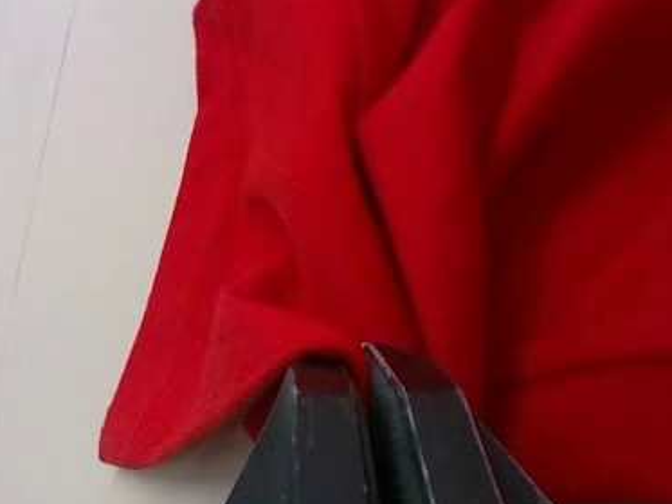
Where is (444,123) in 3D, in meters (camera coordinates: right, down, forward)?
(0.017, -0.020, 0.115)

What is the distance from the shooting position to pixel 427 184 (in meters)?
0.112

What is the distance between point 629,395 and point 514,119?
45 mm

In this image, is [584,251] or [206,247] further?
[206,247]

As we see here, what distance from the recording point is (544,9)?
0.121 meters

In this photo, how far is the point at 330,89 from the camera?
139mm

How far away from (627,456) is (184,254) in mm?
126

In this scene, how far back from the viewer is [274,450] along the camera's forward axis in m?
0.069

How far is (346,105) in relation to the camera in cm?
13.6

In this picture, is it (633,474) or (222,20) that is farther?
(222,20)

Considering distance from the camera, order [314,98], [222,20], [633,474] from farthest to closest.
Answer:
[222,20] → [314,98] → [633,474]

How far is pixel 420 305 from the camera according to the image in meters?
0.105

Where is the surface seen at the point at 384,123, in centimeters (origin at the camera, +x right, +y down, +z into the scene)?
(0.8, -2.2, 12.3)

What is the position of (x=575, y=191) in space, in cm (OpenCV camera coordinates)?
(3.7, -0.9, 11.3)

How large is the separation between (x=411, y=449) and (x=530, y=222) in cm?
5.7

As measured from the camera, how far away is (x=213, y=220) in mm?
182

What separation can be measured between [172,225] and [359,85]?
0.084 metres

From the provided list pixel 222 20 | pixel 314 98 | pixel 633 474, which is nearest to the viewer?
pixel 633 474

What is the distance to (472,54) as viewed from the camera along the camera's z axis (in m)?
0.120

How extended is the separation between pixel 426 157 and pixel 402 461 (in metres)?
0.059

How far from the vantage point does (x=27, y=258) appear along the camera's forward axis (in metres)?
0.272

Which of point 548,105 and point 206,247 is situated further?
point 206,247

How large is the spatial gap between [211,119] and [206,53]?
0.025 metres
